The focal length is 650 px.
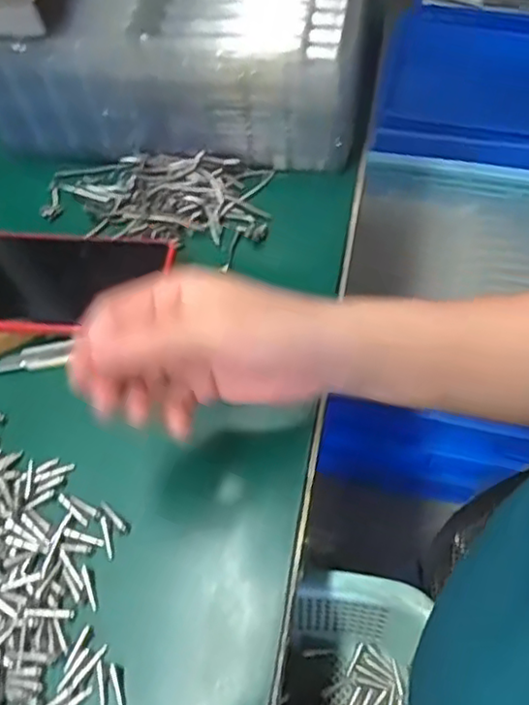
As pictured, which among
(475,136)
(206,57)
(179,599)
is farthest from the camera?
(475,136)

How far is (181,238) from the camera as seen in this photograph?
0.472 m

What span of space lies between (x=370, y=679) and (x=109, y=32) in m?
0.471

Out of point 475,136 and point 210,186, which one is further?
point 475,136

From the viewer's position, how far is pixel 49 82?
45.5cm

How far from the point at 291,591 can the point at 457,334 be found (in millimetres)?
162

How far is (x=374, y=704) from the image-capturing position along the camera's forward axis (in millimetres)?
435

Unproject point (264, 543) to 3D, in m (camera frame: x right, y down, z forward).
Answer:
(0.000, 0.108, 0.366)

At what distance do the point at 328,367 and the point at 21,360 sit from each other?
8.64 inches

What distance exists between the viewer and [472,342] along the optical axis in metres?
0.336

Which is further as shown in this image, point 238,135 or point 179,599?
point 238,135

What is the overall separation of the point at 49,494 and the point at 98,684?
0.361 feet

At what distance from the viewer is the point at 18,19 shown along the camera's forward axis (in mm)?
423

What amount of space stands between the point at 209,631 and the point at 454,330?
0.668 feet

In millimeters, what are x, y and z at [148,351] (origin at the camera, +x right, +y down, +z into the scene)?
(-51, 0, 285)

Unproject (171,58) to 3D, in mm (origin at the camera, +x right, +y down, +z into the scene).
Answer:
(-61, -189, 428)

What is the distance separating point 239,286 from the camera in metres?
0.309

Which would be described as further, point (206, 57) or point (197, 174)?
point (197, 174)

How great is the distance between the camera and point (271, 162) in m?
0.493

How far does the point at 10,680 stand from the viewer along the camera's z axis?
12.99 inches

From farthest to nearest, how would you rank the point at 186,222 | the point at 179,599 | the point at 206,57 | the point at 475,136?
the point at 475,136, the point at 186,222, the point at 206,57, the point at 179,599

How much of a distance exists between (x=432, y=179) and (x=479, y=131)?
460 mm

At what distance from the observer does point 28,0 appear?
0.420m
